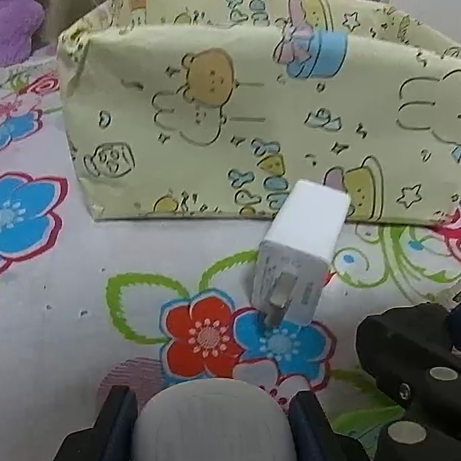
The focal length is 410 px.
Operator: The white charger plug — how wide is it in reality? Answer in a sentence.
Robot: The span of the white charger plug from edge to edge is 26 millimeters.
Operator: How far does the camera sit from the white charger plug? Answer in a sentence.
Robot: Along the camera's viewing axis, the white charger plug is 142 millimeters out.
